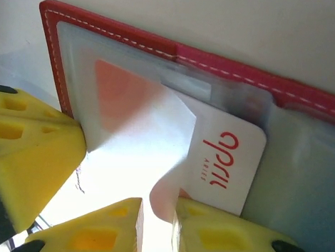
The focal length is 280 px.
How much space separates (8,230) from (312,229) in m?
0.10

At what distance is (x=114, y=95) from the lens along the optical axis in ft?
0.30

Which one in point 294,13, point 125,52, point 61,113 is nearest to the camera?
point 294,13

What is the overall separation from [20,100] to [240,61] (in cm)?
9.5

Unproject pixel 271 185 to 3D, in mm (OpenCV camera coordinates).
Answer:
(25, 14, 69)

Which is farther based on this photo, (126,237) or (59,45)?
(59,45)

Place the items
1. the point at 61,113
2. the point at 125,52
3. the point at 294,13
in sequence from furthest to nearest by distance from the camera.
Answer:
1. the point at 61,113
2. the point at 125,52
3. the point at 294,13

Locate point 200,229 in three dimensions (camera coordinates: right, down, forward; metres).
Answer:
(0.008, 0.025, 0.071)

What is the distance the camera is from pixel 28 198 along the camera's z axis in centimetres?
9.6

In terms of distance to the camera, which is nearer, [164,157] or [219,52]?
[219,52]

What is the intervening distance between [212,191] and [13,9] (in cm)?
11.3

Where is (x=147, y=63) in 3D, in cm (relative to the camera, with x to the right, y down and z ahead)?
(-0.5, -1.7, 7.5)

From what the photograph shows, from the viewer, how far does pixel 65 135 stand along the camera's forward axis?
10.6 centimetres

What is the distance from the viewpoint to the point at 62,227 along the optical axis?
70 millimetres

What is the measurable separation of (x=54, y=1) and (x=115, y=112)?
45 mm

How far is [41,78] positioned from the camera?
0.430 feet

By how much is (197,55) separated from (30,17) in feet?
0.27

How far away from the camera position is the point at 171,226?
0.11 meters

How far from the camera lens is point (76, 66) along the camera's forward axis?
0.10m

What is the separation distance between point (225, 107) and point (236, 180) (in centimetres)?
2.1

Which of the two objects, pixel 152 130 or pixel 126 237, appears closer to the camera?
pixel 126 237

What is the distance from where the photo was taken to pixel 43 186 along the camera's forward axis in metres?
0.10

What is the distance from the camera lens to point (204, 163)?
80 millimetres
